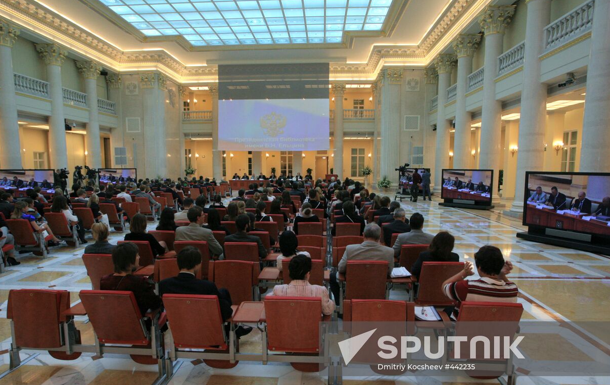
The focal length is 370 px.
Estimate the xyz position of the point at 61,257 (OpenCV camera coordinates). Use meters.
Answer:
(-4.70, 1.27, 6.93)

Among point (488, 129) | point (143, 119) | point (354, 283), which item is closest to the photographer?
point (354, 283)

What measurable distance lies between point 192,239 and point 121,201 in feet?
20.8

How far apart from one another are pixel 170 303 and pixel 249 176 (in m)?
24.1

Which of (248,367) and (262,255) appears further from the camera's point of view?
(262,255)

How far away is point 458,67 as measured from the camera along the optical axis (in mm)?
17426

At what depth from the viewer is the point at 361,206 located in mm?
9983

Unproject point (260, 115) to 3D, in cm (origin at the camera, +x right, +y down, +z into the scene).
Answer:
(-286, -487, 2358)

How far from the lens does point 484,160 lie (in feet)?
47.6

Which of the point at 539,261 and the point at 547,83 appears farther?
the point at 547,83

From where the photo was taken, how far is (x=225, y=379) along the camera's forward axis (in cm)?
294

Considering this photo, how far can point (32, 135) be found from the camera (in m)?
18.7

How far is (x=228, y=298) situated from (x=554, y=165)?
53.9 ft

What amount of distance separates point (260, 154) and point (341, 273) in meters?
24.7

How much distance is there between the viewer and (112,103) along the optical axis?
23017mm

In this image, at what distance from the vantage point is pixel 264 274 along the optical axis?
13.8 feet

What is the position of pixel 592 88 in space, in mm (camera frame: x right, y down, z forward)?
(6234, -2261, 8282)

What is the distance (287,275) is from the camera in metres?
3.89

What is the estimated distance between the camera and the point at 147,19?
17.3 meters

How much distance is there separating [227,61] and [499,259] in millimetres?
23895

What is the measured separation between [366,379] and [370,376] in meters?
0.06

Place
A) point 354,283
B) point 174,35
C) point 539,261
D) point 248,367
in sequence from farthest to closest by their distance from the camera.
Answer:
1. point 174,35
2. point 539,261
3. point 354,283
4. point 248,367

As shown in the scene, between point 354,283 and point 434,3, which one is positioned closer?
point 354,283
